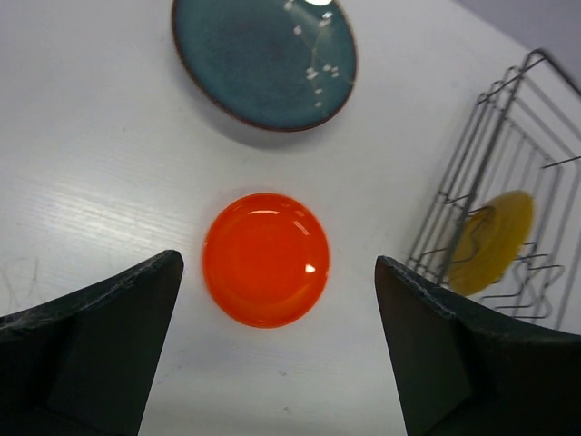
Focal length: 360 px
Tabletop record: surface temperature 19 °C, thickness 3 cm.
Given the gripper's current pointing direction, how far ahead of the fingertips is the orange plate at column 264, row 258, in meters? Format: JSON
Answer: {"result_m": 0.144}
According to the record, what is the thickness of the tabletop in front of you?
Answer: The tabletop's recorded thickness is 3 cm.
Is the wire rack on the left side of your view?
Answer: No, the wire rack is on the right side.
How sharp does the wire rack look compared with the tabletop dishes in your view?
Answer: The wire rack looks blurrier than the dishes on the tabletop.
How should I move, left or right, to get my gripper in line with the orange plate at column 264, row 258? Format: JSON
Answer: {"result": "left"}
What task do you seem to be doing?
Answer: Putting plates in a dish rack
